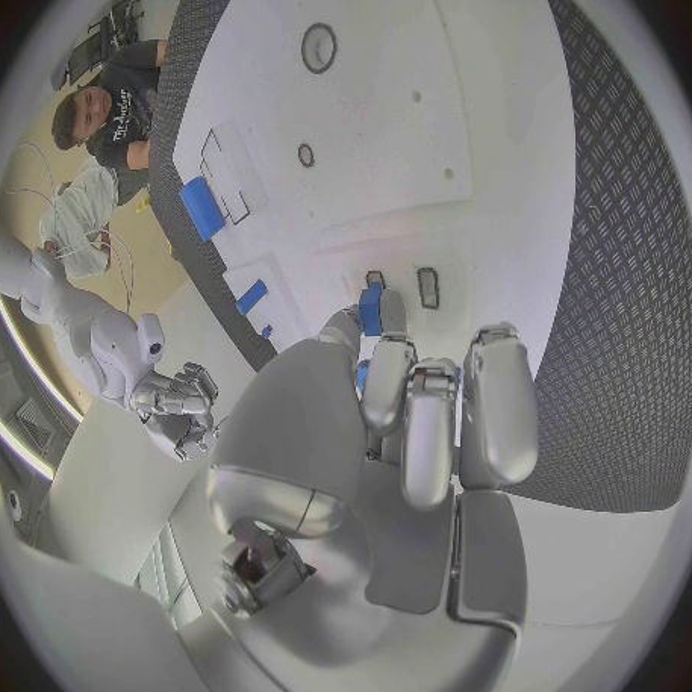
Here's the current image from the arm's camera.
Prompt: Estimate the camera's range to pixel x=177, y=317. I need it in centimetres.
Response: Roughly 118.8 centimetres.

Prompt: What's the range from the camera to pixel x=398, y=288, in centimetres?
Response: Somewhere near 13.2 centimetres.

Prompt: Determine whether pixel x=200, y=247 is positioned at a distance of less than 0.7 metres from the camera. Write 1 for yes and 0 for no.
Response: 1

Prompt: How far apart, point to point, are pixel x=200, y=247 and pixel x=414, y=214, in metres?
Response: Looks like 0.411 metres.

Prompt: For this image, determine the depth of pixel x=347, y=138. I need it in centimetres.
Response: The depth is 8.8 centimetres.

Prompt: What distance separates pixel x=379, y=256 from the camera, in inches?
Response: Close to 5.0 inches.

